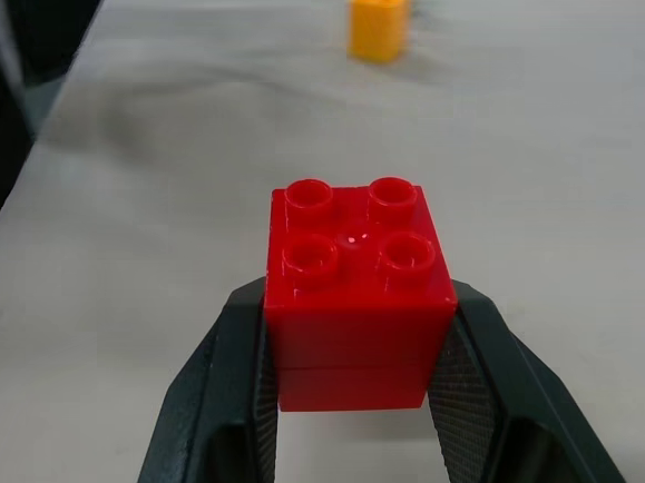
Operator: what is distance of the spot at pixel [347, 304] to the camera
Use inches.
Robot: 2.8 in.
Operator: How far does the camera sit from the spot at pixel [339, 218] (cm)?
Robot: 8.3 cm.
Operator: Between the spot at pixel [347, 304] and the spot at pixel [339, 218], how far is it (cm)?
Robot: 2.0 cm.
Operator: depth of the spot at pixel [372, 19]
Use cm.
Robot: 27.3 cm.
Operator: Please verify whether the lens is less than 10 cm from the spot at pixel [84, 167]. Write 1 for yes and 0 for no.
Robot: 0
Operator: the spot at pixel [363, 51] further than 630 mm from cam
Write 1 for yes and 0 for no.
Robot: 0
